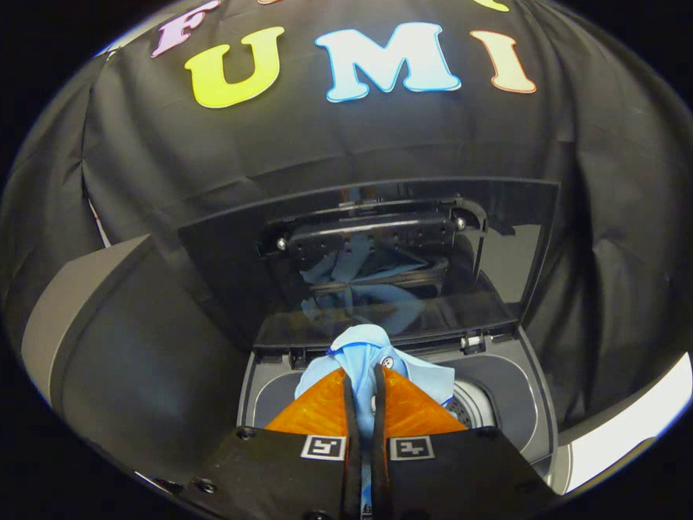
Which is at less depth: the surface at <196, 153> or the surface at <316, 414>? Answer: surface at <316, 414>
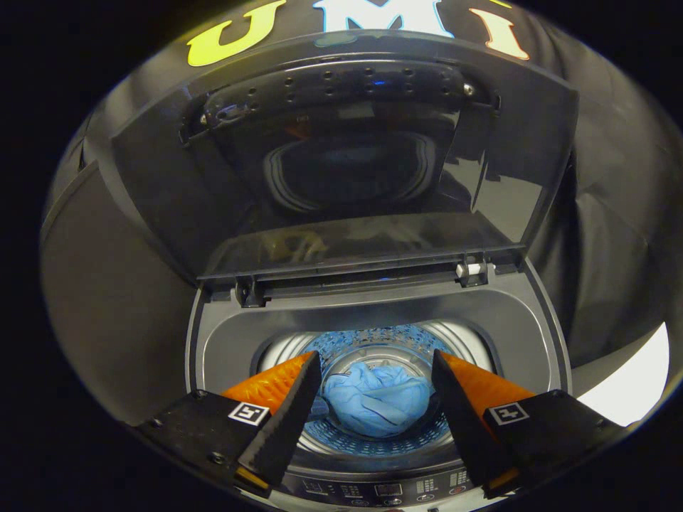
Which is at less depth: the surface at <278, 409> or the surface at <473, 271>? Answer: surface at <278, 409>
